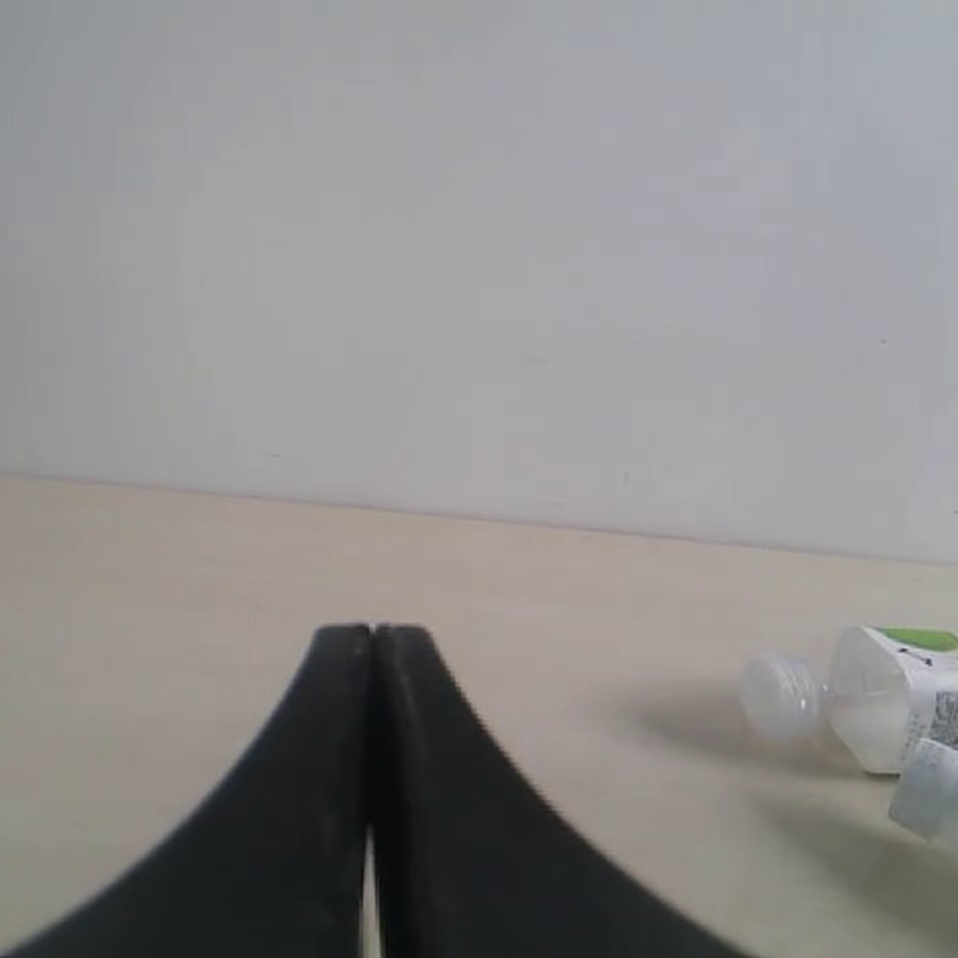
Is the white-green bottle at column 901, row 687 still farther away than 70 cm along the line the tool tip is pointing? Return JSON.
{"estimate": false}
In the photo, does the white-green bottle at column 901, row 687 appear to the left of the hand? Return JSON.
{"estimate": false}
